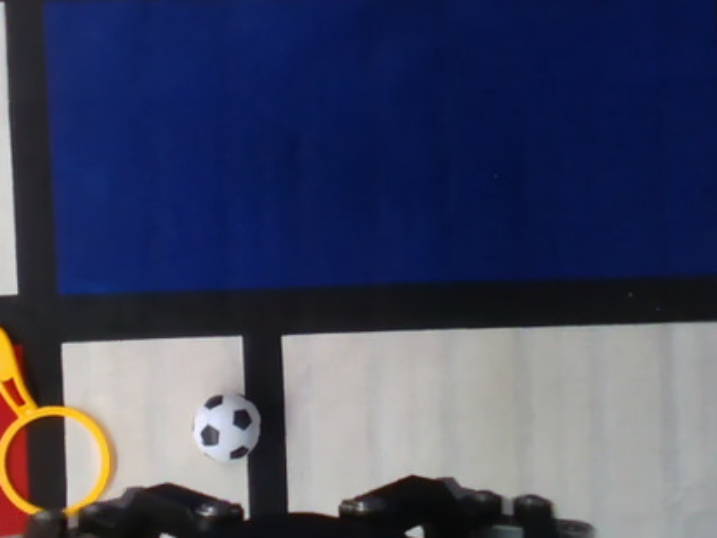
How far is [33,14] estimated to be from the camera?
0.41 metres

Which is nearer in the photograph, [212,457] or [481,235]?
[212,457]

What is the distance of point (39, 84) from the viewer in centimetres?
40.9

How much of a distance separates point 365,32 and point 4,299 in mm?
240

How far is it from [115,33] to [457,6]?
0.18 m

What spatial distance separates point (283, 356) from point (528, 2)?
0.23 metres

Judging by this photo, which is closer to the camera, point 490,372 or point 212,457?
point 212,457

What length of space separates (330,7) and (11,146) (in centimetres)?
18.6

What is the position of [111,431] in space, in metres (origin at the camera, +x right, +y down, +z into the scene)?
(-0.132, 0.087, 0.412)

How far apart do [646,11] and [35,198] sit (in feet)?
1.13

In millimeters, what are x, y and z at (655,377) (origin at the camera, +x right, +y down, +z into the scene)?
(160, 59, 437)

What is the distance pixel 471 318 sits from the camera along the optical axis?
1.405ft

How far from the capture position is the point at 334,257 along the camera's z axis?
0.42 meters

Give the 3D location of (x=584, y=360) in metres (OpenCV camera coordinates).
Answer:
(0.121, 0.049, 0.433)

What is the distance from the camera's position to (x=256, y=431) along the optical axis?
39.9 cm

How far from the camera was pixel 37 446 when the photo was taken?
408 millimetres

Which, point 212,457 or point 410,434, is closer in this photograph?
point 212,457

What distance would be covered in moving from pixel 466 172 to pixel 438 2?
9.3 centimetres

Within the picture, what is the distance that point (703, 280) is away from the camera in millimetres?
439

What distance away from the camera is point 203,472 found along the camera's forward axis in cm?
41.6

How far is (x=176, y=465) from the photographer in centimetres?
41.5
